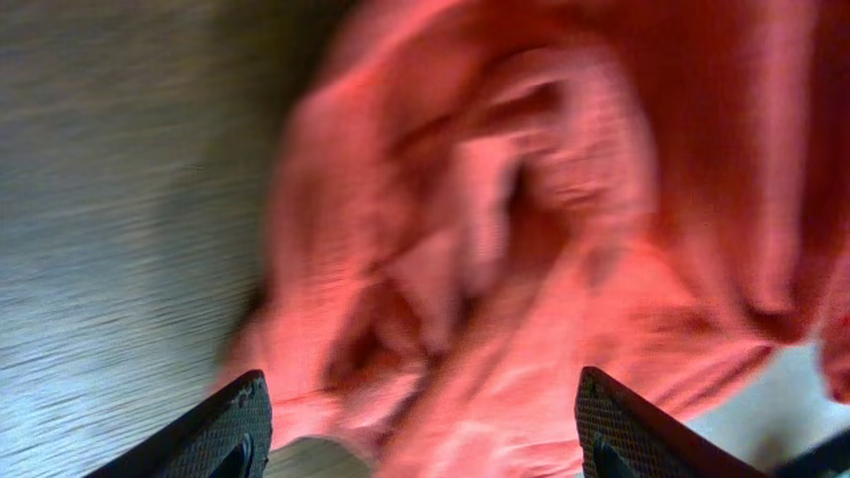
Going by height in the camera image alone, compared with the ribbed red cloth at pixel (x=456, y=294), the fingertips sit lower.
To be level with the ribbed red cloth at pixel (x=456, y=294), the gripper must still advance 4.8 cm.
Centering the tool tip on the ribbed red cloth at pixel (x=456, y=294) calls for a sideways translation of 1.1 cm to the right.
